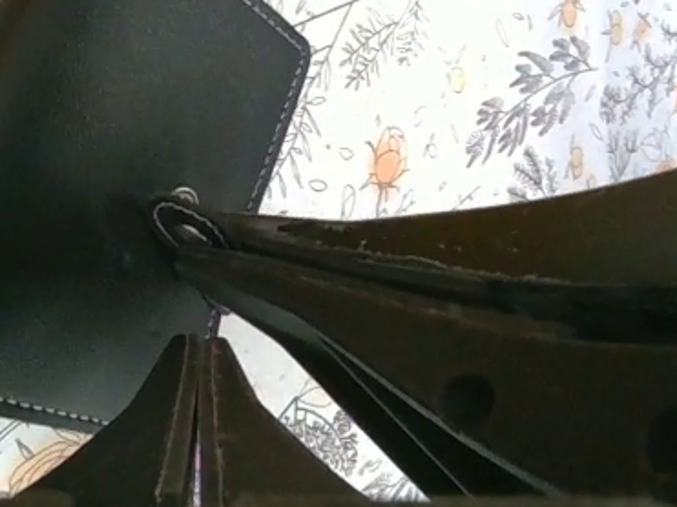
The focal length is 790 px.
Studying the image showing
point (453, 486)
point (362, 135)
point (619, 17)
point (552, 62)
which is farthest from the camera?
point (619, 17)

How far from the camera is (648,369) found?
0.096 meters

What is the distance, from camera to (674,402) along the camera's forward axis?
9.1 cm

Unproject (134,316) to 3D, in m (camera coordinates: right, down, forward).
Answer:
(-0.045, 0.014, 0.168)

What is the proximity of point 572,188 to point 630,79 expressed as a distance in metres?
0.078

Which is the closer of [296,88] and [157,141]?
[157,141]

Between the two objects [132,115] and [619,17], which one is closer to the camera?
[132,115]

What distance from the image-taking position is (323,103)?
231 mm

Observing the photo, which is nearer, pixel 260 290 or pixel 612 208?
pixel 612 208

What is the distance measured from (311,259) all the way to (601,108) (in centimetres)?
26.7

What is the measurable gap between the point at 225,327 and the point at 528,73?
178 millimetres

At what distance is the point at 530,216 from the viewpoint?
12.7 centimetres

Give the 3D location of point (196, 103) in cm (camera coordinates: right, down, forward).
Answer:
(-3.2, -3.4, 17.4)

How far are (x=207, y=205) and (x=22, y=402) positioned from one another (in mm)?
61

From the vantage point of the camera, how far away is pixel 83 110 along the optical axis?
0.152 meters

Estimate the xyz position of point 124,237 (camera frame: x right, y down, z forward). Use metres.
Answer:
(-0.046, -0.003, 0.163)

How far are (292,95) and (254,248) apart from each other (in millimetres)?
57

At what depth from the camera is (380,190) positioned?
256 mm

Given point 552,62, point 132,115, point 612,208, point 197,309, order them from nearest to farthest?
point 612,208 < point 132,115 < point 197,309 < point 552,62

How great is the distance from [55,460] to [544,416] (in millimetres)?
115

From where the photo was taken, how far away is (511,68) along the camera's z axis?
1.027 ft

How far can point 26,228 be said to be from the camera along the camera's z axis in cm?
14.4

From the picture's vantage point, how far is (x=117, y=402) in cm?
16.9
